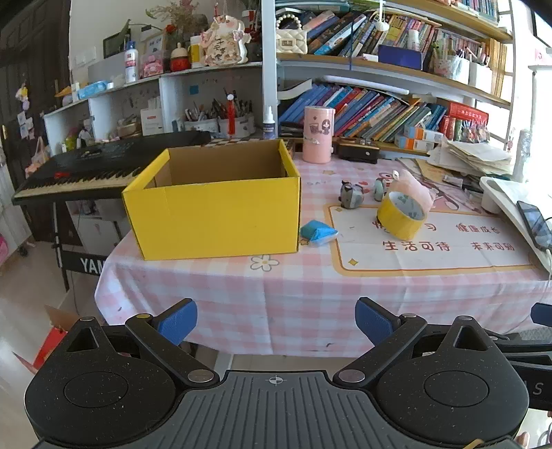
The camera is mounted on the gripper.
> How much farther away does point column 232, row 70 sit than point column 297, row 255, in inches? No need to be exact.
By about 21 inches.
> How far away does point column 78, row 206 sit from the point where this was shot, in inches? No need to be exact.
Estimated at 43 inches.
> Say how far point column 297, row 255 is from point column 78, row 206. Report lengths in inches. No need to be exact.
I get 53 inches.
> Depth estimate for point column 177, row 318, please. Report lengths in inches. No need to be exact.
It's 4 inches away.
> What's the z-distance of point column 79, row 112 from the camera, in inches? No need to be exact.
The depth is 38 inches.
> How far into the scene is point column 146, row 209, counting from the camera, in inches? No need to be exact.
Around 12 inches.
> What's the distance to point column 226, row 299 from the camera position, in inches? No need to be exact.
The camera is 14 inches from point column 226, row 299.
